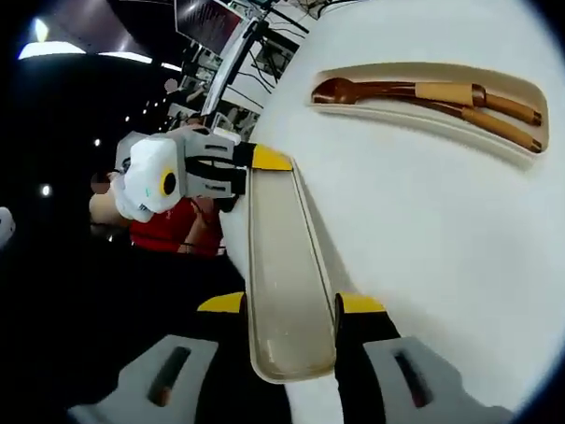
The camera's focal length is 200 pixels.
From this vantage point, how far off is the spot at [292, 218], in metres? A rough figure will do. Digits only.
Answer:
0.17
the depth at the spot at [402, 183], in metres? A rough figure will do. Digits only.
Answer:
0.12
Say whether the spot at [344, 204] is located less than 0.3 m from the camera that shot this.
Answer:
Yes.
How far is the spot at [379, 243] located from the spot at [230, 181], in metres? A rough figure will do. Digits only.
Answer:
0.17
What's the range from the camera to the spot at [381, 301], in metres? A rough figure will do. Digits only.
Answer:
0.11
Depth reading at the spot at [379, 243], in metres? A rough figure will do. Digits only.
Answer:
0.13
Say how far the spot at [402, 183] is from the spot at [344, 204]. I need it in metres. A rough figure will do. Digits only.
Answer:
0.06
